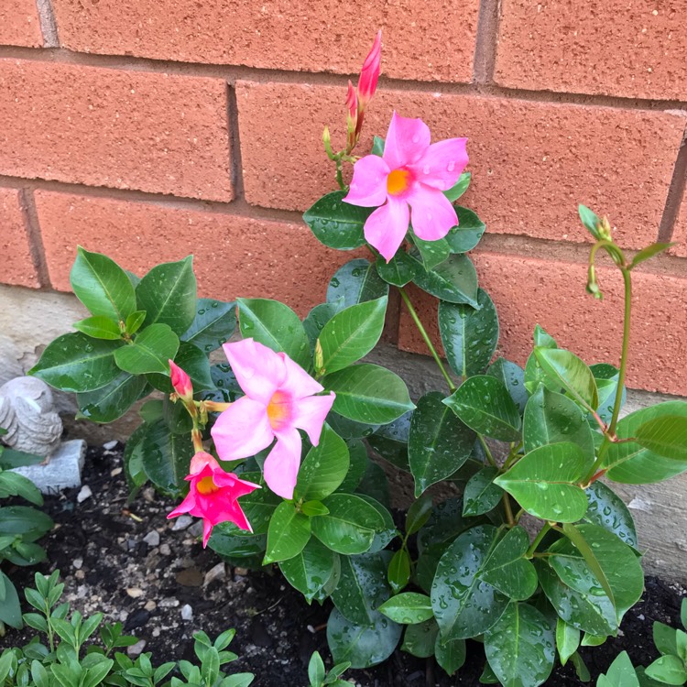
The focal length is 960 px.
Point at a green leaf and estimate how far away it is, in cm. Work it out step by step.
Pixel: (466, 587)
Edges: (461, 638), (474, 527)
Apparent size = sqrt((474 - 461)^2 + (638 - 527)^2) = 112 px
Physical size: about 6.4 cm
Depth = focal length * physical size / apparent size = 960 * 6.4 / 112 = 54.9 cm
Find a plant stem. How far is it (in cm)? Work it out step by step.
Pixel: (427, 339)
Edges: (398, 287), (453, 390)
Apparent size = sqrt((453 - 398)^2 + (390 - 287)^2) = 117 px
Physical size: about 7.1 cm
Depth = focal length * physical size / apparent size = 960 * 7.1 / 117 = 58.3 cm
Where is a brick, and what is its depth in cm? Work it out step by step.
Pixel: (187, 234)
Edges: (41, 221), (354, 256)
Apparent size = sqrt((354 - 41)^2 + (256 - 221)^2) = 315 px
Physical size: about 21.8 cm
Depth = focal length * physical size / apparent size = 960 * 21.8 / 315 = 66.4 cm
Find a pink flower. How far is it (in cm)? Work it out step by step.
Pixel: (270, 412)
Edges: (261, 344), (283, 496)
Apparent size = sqrt((283 - 261)^2 + (496 - 344)^2) = 154 px
Physical size: about 7.1 cm
Depth = focal length * physical size / apparent size = 960 * 7.1 / 154 = 44.3 cm
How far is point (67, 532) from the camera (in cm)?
69.3
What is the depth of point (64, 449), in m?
0.750
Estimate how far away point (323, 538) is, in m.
0.529
